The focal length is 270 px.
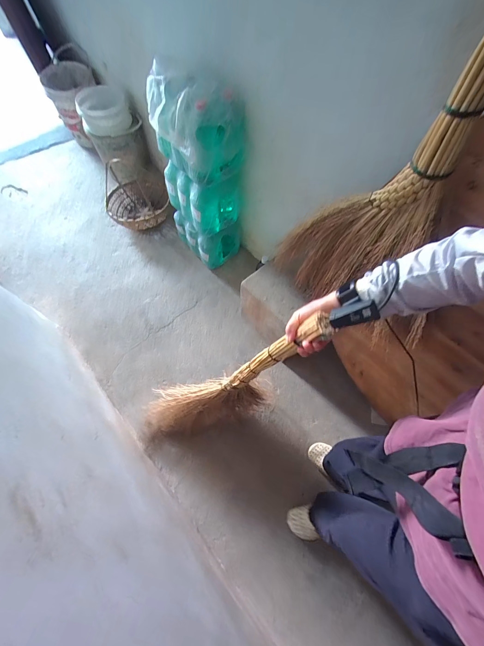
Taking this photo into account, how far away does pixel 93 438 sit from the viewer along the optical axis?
76.6cm

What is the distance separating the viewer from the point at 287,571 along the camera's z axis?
37.43 inches

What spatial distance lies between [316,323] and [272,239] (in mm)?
1042

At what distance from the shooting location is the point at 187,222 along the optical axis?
132.1 centimetres

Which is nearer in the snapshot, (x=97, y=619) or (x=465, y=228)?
(x=465, y=228)

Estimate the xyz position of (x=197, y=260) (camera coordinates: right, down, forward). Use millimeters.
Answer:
(-244, -347, 1473)

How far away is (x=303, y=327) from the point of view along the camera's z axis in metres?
0.487

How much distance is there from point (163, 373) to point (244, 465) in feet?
1.748

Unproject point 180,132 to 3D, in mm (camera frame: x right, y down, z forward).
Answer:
(-216, -668, 933)

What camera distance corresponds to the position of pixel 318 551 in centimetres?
98.8

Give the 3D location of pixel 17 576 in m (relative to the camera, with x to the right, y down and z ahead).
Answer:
(-0.278, 0.314, 0.330)

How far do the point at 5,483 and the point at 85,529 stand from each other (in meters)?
0.175

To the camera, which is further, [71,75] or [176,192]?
[71,75]

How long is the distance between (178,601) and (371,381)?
2.907 feet

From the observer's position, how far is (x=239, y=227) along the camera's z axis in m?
1.311

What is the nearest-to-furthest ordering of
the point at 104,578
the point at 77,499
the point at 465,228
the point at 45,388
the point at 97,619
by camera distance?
the point at 465,228 → the point at 97,619 → the point at 104,578 → the point at 77,499 → the point at 45,388

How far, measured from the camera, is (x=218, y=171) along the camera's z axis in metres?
1.045

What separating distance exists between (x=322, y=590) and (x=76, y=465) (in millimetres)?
946

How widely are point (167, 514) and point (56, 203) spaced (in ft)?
5.869

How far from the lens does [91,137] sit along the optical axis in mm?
1510

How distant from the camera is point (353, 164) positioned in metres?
0.865

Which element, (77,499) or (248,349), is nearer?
(77,499)

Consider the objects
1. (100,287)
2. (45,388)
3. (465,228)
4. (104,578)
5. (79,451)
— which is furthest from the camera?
(100,287)
